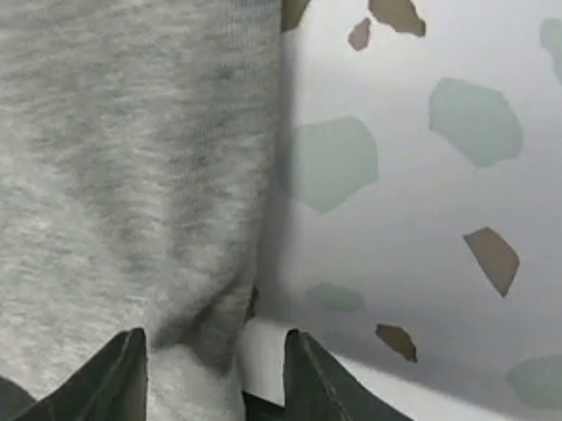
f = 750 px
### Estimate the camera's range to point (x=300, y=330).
14.1 cm.

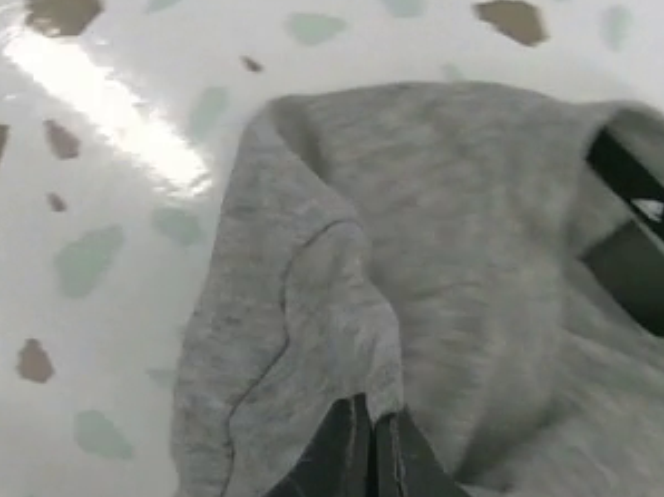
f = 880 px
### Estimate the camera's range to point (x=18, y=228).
22.5 cm.

